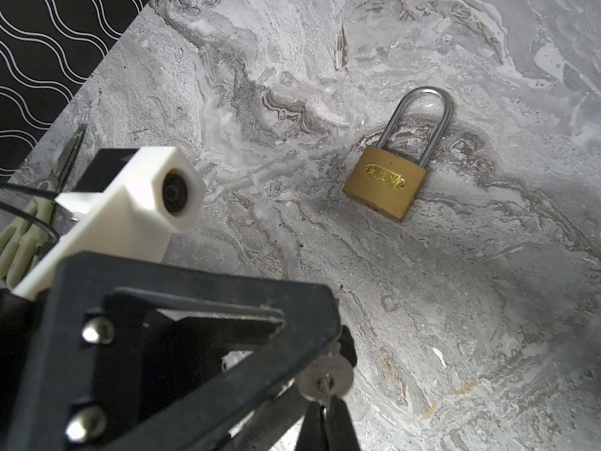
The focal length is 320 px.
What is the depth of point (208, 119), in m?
0.348
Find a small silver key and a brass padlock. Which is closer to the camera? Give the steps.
Small silver key: pixel (324, 380), depth ≈ 10.8 cm
Brass padlock: pixel (385, 181), depth ≈ 26.3 cm
Comparison: 10.8 < 26.3
Answer: small silver key
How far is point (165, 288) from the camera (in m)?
0.090
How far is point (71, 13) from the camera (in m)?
0.422
